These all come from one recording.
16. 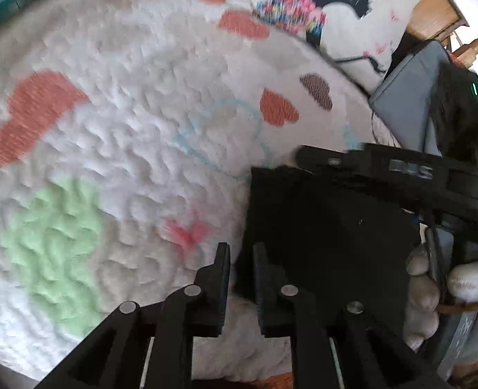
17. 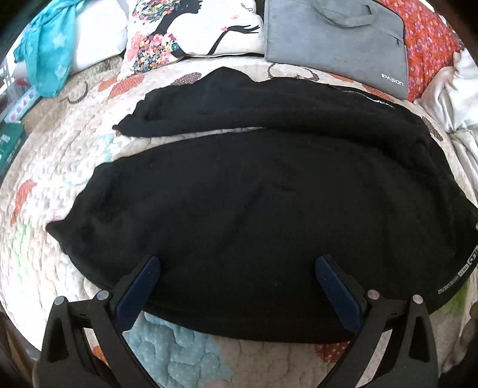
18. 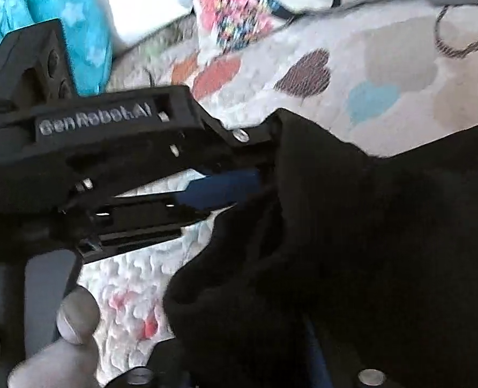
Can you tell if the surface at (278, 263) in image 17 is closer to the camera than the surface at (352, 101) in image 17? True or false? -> True
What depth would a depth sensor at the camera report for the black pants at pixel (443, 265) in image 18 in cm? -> ~12.6 centimetres
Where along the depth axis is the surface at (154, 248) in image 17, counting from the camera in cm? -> ~11.1 centimetres
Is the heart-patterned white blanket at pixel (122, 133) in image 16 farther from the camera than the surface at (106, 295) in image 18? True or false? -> False
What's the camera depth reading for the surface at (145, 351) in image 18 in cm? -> ~23.0 centimetres
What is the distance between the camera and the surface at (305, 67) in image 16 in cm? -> ~30.7 centimetres
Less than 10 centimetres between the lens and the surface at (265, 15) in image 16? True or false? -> False
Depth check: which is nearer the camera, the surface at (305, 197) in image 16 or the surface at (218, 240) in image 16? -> The surface at (218, 240) in image 16
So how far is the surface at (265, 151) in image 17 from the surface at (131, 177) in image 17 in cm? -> ~12.2 centimetres
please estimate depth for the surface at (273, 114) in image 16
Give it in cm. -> ~23.1 centimetres
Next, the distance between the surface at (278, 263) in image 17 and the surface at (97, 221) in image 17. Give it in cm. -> ~14.4 centimetres
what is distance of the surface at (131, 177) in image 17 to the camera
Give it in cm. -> ~14.6 centimetres
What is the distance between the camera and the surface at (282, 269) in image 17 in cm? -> ~10.3 centimetres
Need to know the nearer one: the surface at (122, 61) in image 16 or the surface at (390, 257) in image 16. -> The surface at (122, 61) in image 16
